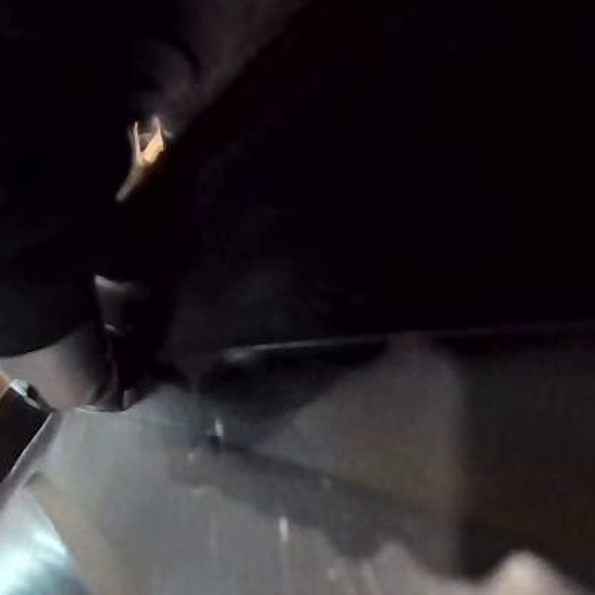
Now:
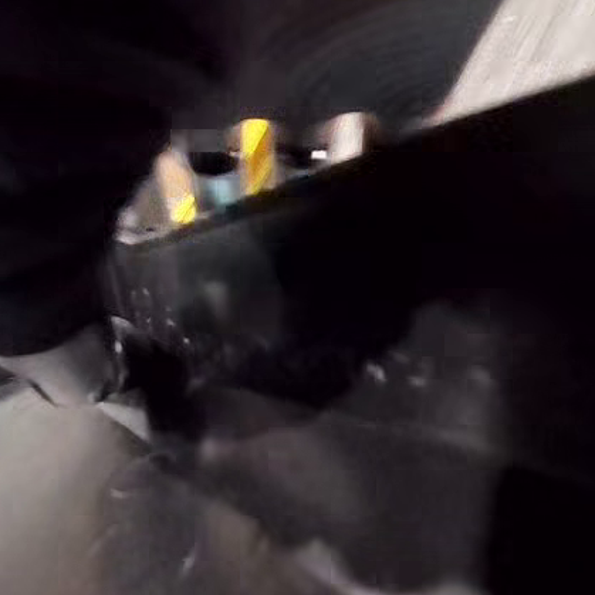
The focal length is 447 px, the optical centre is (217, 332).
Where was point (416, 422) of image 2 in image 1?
on the gripper
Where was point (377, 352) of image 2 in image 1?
on the gripper
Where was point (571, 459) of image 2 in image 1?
on the gripper
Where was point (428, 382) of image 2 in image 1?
on the gripper
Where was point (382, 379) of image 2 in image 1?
on the gripper
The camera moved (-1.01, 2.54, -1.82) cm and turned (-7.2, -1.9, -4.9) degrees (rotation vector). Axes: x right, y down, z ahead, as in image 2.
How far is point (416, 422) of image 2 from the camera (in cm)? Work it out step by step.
Same point in image 1: it moves with the camera, so can't triangulate
Depth ≈ 6.9 cm
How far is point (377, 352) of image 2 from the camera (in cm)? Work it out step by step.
Same point in image 1: it moves with the camera, so can't triangulate
Depth ≈ 6.5 cm
